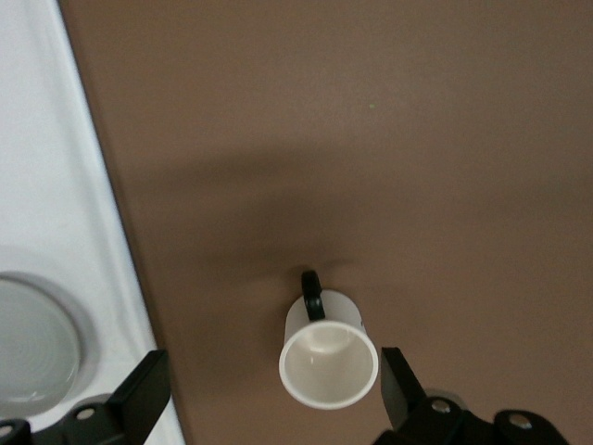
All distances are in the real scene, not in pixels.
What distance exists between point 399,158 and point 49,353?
0.466 meters

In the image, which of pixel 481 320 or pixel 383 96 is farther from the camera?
pixel 481 320

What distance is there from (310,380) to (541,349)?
0.281m

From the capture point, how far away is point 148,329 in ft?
1.394

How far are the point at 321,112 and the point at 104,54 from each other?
22.4 centimetres

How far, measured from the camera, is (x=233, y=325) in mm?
424

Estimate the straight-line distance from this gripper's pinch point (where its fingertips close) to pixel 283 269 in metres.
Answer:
0.243

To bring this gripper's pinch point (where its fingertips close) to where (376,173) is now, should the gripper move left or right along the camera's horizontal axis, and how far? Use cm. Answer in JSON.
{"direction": "right", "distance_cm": 9.3}

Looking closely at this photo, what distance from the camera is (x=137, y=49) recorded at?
35.1 centimetres

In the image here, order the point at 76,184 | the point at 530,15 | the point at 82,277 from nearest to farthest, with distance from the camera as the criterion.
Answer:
the point at 530,15
the point at 76,184
the point at 82,277

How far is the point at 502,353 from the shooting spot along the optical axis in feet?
1.402

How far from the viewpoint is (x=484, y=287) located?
1.337 feet

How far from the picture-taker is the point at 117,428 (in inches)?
3.83

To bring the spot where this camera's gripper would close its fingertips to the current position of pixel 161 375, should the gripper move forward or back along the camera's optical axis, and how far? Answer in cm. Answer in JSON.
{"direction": "back", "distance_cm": 2.3}

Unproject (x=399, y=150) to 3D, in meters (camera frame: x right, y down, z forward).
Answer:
(0.105, -0.076, 0.372)

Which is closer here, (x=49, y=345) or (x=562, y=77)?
(x=562, y=77)

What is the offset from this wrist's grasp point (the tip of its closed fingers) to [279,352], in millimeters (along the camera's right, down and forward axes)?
(-13, 96, 269)

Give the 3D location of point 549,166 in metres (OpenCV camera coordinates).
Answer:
(0.264, -0.060, 0.373)

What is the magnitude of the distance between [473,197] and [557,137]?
10.1 centimetres

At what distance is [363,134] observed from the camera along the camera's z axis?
0.369m

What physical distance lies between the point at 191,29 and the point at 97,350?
38.2 cm

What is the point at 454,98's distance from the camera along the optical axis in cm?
35.9

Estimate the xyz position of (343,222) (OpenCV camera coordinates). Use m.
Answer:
(0.048, -0.002, 0.392)

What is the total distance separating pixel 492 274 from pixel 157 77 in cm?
41.8

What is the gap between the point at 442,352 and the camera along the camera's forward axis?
0.429 meters

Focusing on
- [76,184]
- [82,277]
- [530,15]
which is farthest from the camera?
[82,277]
